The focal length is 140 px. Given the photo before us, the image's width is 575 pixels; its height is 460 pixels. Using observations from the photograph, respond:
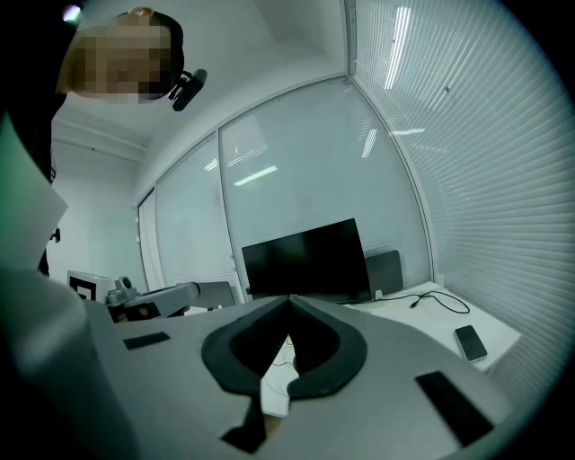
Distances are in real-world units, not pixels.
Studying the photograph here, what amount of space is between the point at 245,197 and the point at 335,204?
603 mm

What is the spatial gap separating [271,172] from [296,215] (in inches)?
13.18

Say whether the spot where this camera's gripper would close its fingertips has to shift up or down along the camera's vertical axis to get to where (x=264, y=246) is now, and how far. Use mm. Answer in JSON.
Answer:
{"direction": "down", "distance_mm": 42}

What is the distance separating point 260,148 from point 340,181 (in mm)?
616

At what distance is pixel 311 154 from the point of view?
0.77 m

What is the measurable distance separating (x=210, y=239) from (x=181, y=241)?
0.46 meters

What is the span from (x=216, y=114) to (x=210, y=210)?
1000 millimetres

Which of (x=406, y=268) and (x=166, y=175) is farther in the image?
(x=166, y=175)

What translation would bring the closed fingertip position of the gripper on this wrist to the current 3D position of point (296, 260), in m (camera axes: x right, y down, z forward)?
(0.043, 0.100, 0.519)

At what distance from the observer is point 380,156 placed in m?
0.65

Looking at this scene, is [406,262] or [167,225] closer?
[406,262]

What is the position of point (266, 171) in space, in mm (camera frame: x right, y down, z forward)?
(-154, -388, 868)

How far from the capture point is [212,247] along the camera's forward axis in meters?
1.01

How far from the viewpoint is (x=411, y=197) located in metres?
0.59

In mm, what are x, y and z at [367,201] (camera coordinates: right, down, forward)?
(428, -148, 680)

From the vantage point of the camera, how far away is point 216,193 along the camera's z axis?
39.44 inches

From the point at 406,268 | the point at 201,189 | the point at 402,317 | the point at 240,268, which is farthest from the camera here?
the point at 201,189

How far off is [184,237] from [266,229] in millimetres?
928

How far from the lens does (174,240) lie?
1202mm

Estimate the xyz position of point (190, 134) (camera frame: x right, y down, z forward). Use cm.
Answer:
(-110.6, -105.1, 112.6)

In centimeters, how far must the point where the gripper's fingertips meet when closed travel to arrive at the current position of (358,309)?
71.8

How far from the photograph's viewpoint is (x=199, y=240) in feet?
3.49

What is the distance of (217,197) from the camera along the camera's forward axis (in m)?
1.00

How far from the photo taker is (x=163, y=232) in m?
1.29

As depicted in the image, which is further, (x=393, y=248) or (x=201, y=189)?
(x=201, y=189)

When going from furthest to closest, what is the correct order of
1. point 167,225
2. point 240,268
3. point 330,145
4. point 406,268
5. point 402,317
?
point 167,225
point 240,268
point 330,145
point 406,268
point 402,317

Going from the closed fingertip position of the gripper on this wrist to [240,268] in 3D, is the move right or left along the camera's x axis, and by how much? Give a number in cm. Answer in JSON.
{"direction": "left", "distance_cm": 34.8}
